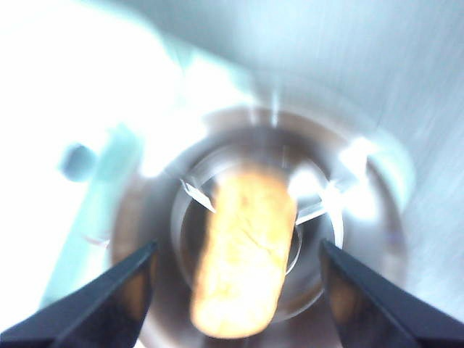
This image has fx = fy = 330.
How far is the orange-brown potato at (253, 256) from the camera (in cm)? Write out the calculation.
Actual size ≈ 4.4 cm
Opposite edges: (204, 244), (286, 264)
Size in pixels = √((286 − 204)² + (264 − 244)²) = 84 px
Depth = focal length × actual size / size in pixels = 330 × 4.4 / 84 = 17.3 cm
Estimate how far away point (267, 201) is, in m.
0.17
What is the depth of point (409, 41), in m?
0.27
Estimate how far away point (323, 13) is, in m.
0.28
